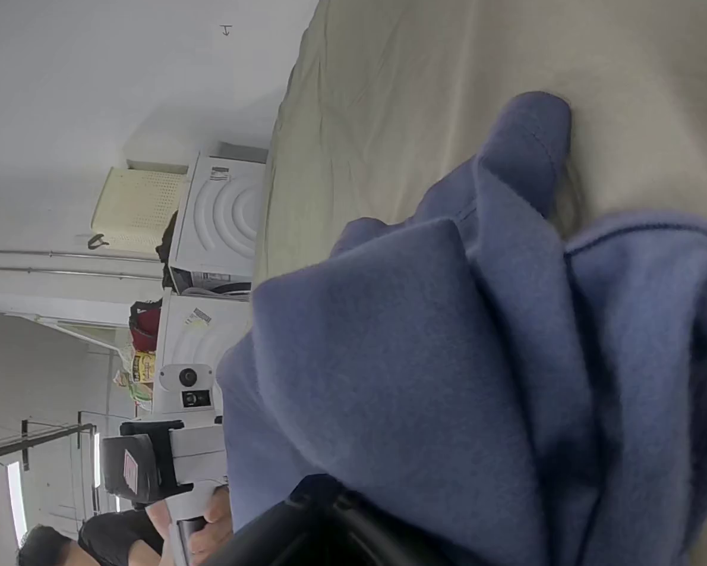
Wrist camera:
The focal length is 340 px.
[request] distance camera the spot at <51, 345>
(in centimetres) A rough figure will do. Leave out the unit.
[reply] 458
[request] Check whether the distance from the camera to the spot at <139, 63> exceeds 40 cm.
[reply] Yes.
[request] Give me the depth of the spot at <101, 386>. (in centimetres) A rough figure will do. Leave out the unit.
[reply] 559
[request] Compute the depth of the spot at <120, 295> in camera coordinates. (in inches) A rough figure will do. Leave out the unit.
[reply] 72
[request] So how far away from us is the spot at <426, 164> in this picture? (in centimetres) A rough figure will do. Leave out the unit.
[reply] 12
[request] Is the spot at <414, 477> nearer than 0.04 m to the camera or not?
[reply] No.
